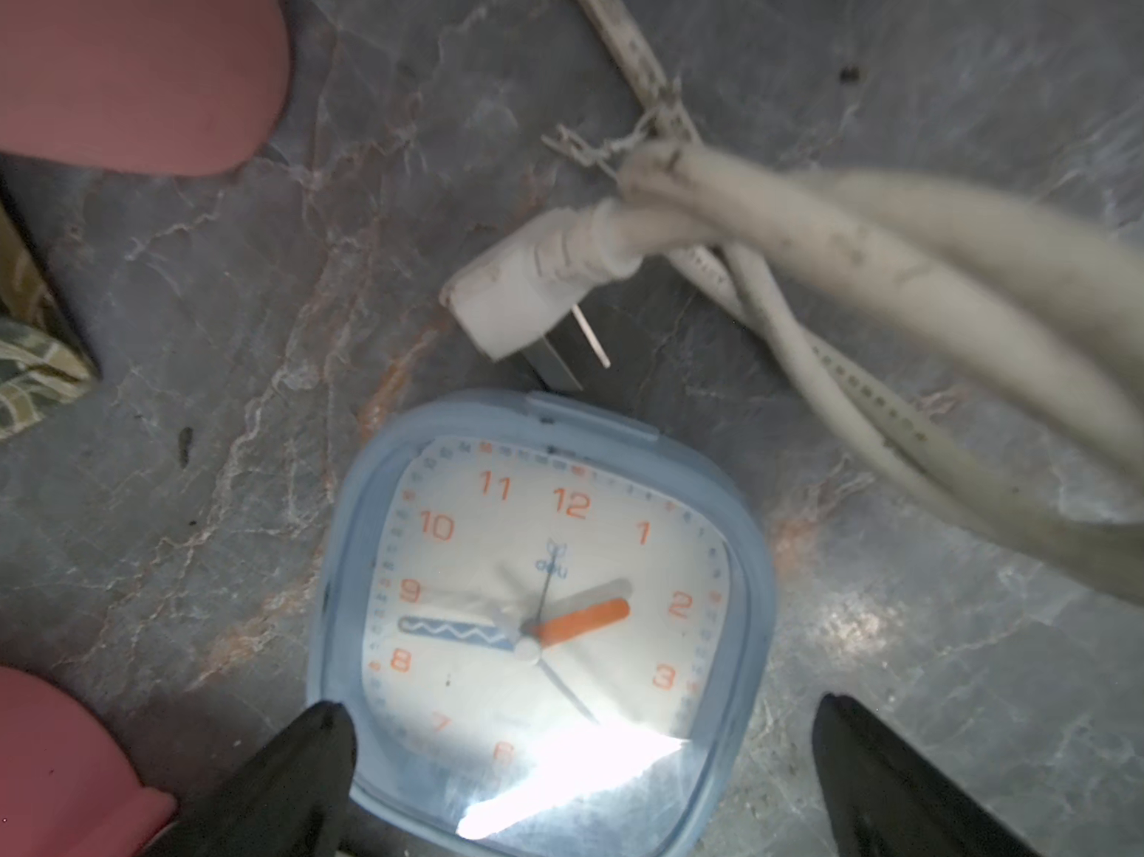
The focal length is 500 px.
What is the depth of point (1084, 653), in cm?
12.3
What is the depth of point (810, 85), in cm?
11.1
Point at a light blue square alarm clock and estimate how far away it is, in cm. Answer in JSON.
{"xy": [546, 613], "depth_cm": 10.6}
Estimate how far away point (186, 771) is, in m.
0.158
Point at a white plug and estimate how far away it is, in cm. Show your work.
Position in the image: (512, 293)
Endpoints: (515, 233), (569, 311)
Apparent size = sqrt((569 - 515)^2 + (311 - 233)^2) = 95 px
Actual size ≈ 1.7 cm
Distance = focal length * actual size / apparent size = 500 * 1.7 / 95 = 8.9 cm
